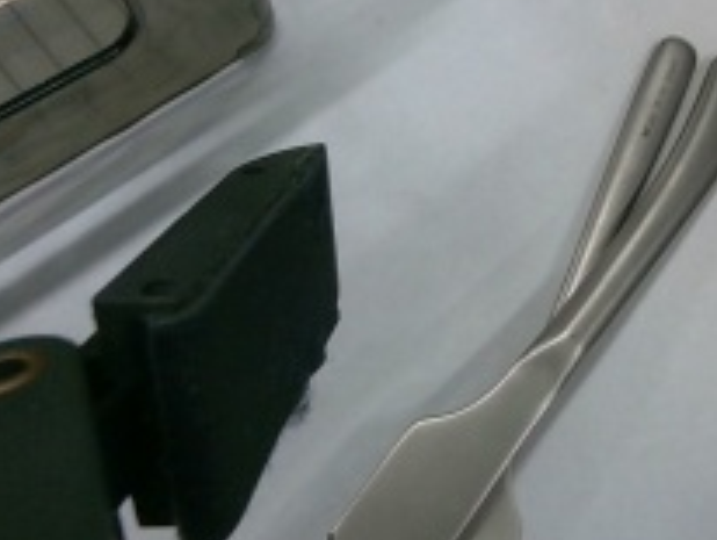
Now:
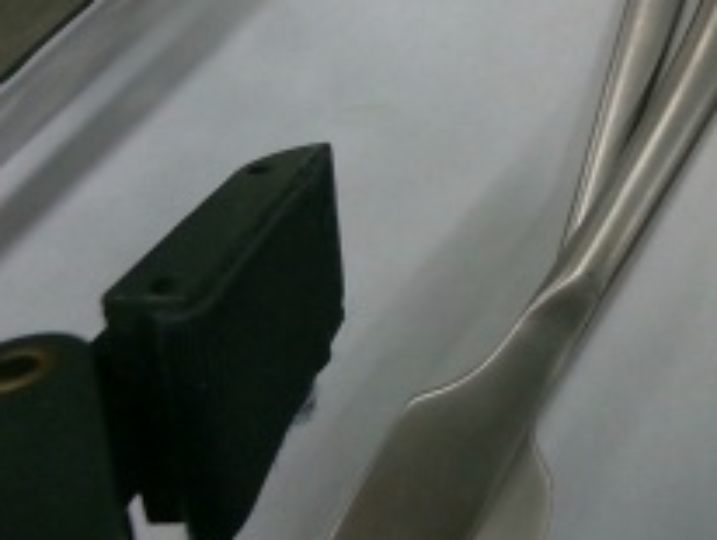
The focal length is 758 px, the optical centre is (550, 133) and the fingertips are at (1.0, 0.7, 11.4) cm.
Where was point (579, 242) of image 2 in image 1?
[566, 312]
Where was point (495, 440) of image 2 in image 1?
[485, 464]
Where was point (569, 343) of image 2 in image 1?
[551, 393]
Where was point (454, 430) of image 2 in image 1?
[450, 452]
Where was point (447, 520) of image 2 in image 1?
[437, 529]
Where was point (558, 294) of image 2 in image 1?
[548, 350]
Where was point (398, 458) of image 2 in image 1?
[397, 473]
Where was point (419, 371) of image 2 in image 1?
[422, 407]
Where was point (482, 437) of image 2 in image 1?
[474, 460]
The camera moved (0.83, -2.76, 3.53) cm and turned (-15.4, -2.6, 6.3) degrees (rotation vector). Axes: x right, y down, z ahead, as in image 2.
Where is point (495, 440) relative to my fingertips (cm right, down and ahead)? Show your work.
Same point in image 1: (485, 464)
Lens distortion: small
Without the rotation = (485, 464) rotated by (15.4, 2.6, -6.3) degrees = (546, 245)
Shift in y = 245 - 440 = -195 px
Pixels from centre = 245 - 133 = 112 px
Depth = (focal length × move down - pixels from centre × move ahead) / shift = (758 × (-2.76) - 112 × 3.53) / (-195) = (-2092.08 - 395.36) / (-195) = -2487.44 / (-195) = 12.8 cm
Right of the camera = (x - centre x) × depth / focal length = (495 - 550) × 12.8 / 758 = -0.9 cm
Down from the camera = (y - centre y) × depth / focal length = (440 - 133) × 12.8 / 758 = 5.2 cm
From the fingertips = (right, down, depth) - fingertips = (-0.9, 5.2, 12.8) - (1.0, 0.7, 11.4) = (-1.9, 4.5, 1.4) cm
Between the fingers? no
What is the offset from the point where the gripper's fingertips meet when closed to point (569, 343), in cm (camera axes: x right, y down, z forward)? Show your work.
Same point in image 1: (551, 393)
Lens distortion: small
Without the rotation = (551, 393) rotated by (15.4, 2.6, -6.3) degrees = (601, 177)
Shift in y = 177 - 343 = -166 px
Pixels from centre = 177 - 133 = 44 px
Depth = (focal length × move down - pixels from centre × move ahead) / shift = (758 × (-2.76) - 44 × 3.53) / (-166) = (-2092.08 - 155.32) / (-166) = -2247.4 / (-166) = 13.5 cm
Right of the camera = (x - centre x) × depth / focal length = (569 - 550) × 13.5 / 758 = 0.3 cm
Down from the camera = (y - centre y) × depth / focal length = (343 - 133) × 13.5 / 758 = 3.7 cm
From the fingertips = (right, down, depth) - fingertips = (0.3, 3.7, 13.5) - (1.0, 0.7, 11.4) = (-0.7, 3.0, 2.1) cm
Between the fingers? no
